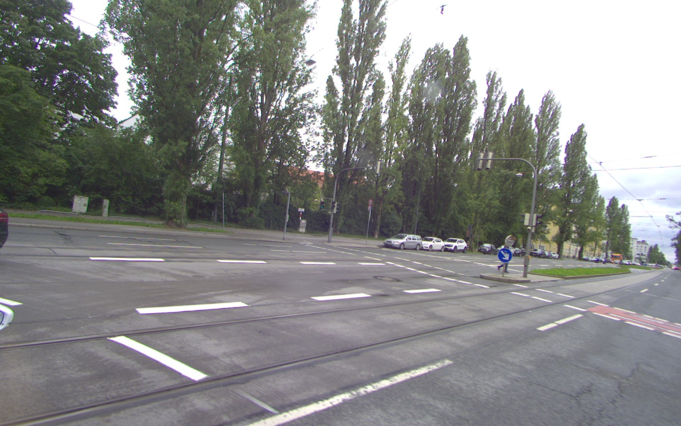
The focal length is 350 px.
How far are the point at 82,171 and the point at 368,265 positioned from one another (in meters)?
21.9

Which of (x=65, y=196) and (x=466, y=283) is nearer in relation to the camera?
(x=466, y=283)

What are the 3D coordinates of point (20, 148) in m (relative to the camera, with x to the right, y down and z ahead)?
(-19.17, -4.25, 20.84)

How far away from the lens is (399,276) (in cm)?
1194

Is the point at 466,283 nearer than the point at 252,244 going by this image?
Yes

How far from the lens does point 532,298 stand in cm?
1020

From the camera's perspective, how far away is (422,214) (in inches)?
2045

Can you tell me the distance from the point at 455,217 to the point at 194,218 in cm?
3962

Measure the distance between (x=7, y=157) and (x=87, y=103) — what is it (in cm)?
1558

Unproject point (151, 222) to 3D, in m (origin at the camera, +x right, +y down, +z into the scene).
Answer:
(-11.52, 0.01, 21.14)

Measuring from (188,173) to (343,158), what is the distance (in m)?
18.1

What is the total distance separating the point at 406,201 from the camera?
48.3m

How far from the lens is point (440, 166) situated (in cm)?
5044

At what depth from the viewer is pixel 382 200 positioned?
42.5 meters

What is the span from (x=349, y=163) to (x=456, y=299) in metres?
29.0

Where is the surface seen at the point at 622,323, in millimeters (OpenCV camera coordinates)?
(6485, 2245, 8101)

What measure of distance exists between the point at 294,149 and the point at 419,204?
28220 millimetres

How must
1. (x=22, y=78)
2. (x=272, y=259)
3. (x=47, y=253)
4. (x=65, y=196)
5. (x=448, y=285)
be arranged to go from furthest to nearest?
(x=22, y=78)
(x=65, y=196)
(x=272, y=259)
(x=448, y=285)
(x=47, y=253)

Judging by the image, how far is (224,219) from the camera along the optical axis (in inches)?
1180

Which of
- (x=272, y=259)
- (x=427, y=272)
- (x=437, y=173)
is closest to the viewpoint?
(x=272, y=259)

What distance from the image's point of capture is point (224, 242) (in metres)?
16.8

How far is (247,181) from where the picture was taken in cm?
3082
